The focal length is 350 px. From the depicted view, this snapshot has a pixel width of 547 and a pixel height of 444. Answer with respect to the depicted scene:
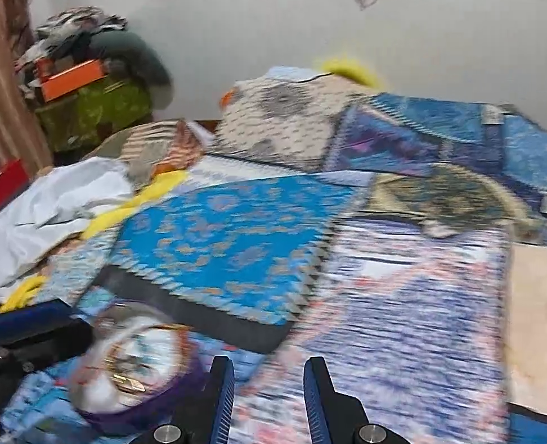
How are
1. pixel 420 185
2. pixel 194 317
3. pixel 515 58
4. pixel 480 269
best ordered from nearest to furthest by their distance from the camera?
pixel 480 269 → pixel 194 317 → pixel 420 185 → pixel 515 58

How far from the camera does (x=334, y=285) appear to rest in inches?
11.51

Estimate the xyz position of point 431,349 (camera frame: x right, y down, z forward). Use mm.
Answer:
(97, 74, 186)

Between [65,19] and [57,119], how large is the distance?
53.4 centimetres

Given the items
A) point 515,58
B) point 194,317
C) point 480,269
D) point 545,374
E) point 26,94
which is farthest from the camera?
point 26,94

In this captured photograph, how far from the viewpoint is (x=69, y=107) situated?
1.362 meters

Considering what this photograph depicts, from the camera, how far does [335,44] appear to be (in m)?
1.313

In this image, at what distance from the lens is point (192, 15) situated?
1.412 m

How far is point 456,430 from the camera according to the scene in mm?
145

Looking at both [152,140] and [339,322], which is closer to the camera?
[339,322]

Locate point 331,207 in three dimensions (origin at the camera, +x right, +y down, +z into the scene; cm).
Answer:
(6.8, -1.8, 40.6)

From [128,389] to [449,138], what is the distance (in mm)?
701

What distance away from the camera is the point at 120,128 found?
1570 mm

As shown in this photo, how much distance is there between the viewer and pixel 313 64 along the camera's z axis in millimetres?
1402

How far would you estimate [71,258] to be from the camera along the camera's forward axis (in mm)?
360

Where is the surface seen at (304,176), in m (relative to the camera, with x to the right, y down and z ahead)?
(0.043, -0.064, 0.477)

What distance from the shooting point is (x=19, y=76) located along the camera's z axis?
134.7 centimetres

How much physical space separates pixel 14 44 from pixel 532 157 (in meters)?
2.366

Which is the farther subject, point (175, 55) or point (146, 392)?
point (175, 55)

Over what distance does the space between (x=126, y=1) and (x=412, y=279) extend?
1905 mm

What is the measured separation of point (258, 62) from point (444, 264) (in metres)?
1.460

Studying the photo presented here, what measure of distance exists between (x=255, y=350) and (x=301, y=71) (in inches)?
27.89
